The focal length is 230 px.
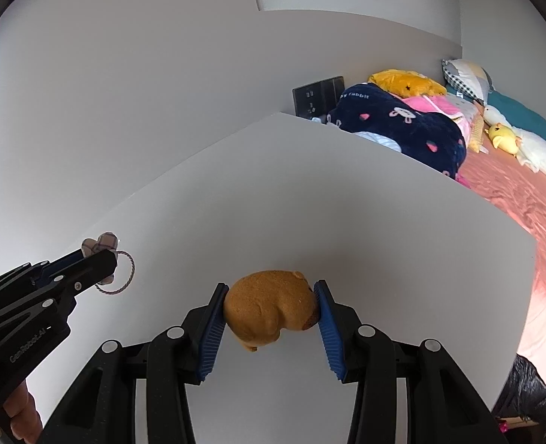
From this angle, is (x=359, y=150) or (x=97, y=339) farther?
(x=359, y=150)

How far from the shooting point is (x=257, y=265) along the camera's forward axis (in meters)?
0.198

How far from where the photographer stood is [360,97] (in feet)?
1.331

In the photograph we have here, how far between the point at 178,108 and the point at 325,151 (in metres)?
0.233

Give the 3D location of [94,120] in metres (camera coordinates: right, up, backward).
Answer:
(-0.248, 0.145, -0.226)

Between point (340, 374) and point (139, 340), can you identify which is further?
point (139, 340)

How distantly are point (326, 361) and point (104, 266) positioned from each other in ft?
0.536

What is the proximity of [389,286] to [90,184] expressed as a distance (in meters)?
0.399

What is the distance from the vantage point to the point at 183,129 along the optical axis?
1.085 feet

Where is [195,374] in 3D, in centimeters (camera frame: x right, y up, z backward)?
(-2.5, -4.9, -6.0)

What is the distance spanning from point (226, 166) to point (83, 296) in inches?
10.44

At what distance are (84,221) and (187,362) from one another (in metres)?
0.354

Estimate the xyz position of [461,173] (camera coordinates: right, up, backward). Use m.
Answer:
(0.346, 0.094, -0.311)

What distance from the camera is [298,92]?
0.425 m

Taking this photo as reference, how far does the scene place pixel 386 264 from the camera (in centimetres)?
17.5

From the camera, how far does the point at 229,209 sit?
0.829 ft

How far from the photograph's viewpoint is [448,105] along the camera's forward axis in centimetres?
47.3

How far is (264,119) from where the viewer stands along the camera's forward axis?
1.350 ft

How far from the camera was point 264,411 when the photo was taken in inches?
4.55

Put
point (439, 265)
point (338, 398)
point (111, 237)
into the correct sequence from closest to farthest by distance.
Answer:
1. point (338, 398)
2. point (111, 237)
3. point (439, 265)

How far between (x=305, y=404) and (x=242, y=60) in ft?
1.487

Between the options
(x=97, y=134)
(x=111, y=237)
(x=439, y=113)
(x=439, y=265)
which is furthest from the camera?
(x=439, y=113)
